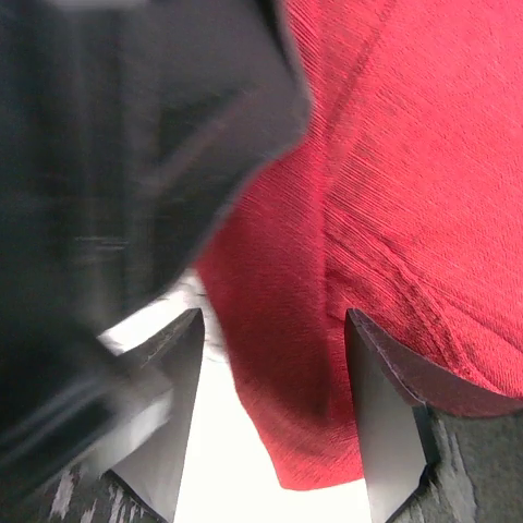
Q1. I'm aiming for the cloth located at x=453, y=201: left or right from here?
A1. The answer is right.

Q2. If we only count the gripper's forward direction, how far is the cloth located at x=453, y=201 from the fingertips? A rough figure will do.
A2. Approximately 3 cm.

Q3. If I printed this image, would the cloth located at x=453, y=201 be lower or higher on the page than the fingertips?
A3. In the image, the cloth located at x=453, y=201 appears higher than the fingertips.

